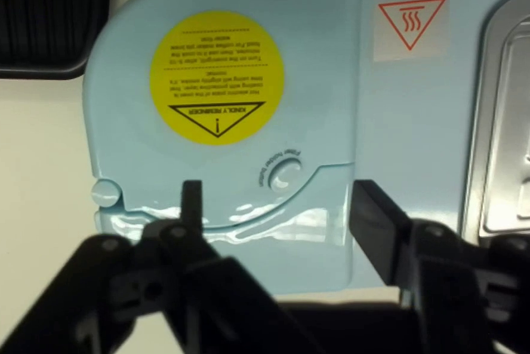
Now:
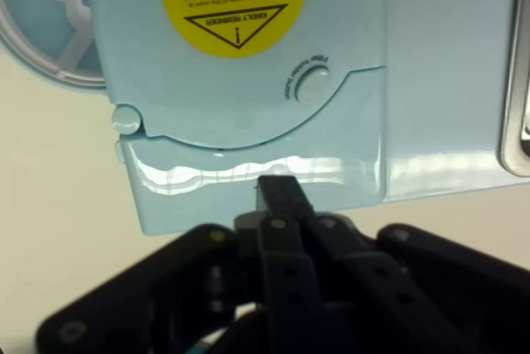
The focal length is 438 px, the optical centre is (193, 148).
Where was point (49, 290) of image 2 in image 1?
hidden
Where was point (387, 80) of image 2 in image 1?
[354, 176]
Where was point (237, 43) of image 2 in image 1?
[217, 133]
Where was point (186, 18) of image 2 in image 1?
[170, 106]
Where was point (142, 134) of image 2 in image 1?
[120, 208]
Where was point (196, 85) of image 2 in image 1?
[175, 167]
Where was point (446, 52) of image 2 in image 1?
[410, 154]
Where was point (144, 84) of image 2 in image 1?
[127, 162]
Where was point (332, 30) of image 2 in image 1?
[305, 127]
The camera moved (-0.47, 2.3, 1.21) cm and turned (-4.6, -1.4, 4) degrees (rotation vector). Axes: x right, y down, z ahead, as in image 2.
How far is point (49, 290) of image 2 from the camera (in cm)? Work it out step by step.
Same point in image 1: hidden, so can't triangulate
Estimated depth ≈ 53.8 cm
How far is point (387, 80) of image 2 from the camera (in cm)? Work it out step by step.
Same point in image 1: (354, 176)
Lens distortion: small
With the camera's turn undone = (354, 176) rotated by (4.6, 1.4, -4) degrees = (366, 129)
Parallax in y = 129 − 80 = 49 px
Pixels from centre = 129 − 148 = -19 px
Depth = (focal length × move down − pixels from centre × move ahead) ÷ parallax = (438 × 2.3 − (-19) × 1.21) ÷ 49 = (1007.4 − (-22.99)) ÷ 49 = 1030.39 ÷ 49 = 21.0 cm
